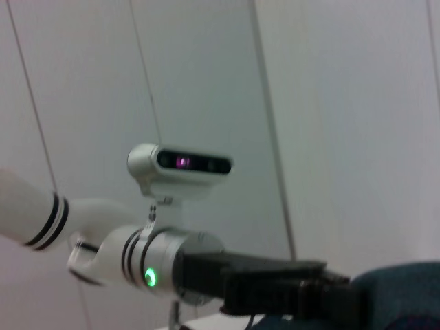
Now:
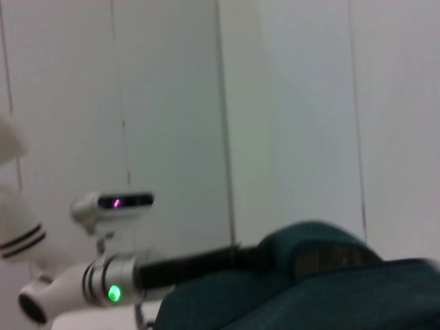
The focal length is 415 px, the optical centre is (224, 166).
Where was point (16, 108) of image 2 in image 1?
[37, 101]
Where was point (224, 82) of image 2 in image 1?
[260, 37]
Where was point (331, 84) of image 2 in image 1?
[395, 19]
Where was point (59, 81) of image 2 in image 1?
[76, 65]
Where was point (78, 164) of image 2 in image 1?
[110, 154]
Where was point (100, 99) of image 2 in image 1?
[123, 79]
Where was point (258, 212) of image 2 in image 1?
[316, 189]
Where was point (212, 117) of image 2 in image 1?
[251, 82]
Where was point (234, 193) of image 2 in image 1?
[285, 167]
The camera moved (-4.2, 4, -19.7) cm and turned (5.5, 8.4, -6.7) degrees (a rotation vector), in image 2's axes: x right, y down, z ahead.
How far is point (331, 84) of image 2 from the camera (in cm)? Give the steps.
In image 1: (395, 19)
Lens distortion: small
With the camera's turn undone = (395, 19) rotated by (-5.5, -8.4, 6.7) degrees = (336, 84)
Parallax in x = 336 − 331 = 5 px, too small to triangulate
Estimated depth ≈ 88.4 cm
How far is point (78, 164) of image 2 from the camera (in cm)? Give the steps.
In image 1: (110, 154)
Lens distortion: small
With the camera's turn undone = (110, 154) rotated by (-5.5, -8.4, 6.7) degrees = (41, 177)
Parallax in x = 41 − 78 = -37 px
Pixels from centre = 41 − 224 = -183 px
Depth = (focal length × move right − pixels from centre × move ahead) / parallax = (415 × (-4.2) − (-183) × (-19.7)) / (-37) = (-1743 − 3605.1) / (-37) = -5348.1 / (-37) = 144.5 cm
